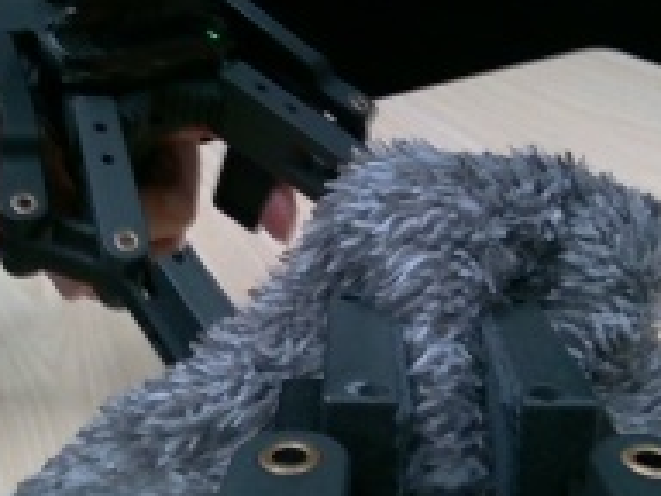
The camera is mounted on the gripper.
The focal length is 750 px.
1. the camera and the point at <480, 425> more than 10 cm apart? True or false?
False
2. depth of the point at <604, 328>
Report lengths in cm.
9.2 cm
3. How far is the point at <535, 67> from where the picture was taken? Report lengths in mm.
670 mm
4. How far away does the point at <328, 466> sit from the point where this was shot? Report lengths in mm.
64 mm
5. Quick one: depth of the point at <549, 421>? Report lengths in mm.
69 mm
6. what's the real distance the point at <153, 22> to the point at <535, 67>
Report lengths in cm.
52.3 cm
